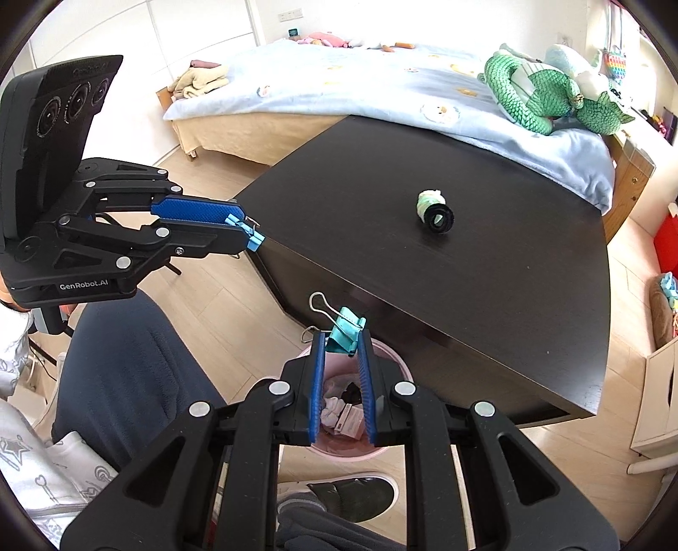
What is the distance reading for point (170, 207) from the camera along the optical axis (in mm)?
128

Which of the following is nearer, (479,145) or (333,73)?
(479,145)

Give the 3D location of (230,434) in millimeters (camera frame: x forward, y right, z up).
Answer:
(64, -33, -49)

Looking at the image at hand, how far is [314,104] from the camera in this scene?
56.3 centimetres

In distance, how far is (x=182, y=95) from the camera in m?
0.935

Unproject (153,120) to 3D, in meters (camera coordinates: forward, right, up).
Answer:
(1.234, -1.295, 1.080)

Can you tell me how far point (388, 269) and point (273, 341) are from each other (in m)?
0.479

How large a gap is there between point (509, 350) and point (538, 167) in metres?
0.374

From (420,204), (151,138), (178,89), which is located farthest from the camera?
(151,138)

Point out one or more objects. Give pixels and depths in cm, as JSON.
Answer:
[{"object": "teal binder clip", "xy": [345, 331], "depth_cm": 12.8}, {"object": "bin", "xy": [348, 454], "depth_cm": 34.1}]

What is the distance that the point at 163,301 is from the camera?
2.562ft

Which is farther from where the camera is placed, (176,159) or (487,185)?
(176,159)

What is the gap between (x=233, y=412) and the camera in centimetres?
7.3

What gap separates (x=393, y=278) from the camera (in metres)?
0.274

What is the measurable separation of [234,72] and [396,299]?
1.440m

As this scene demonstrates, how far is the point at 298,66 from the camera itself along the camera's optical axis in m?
0.918

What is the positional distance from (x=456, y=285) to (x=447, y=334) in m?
0.057

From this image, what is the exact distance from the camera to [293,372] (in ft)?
0.302
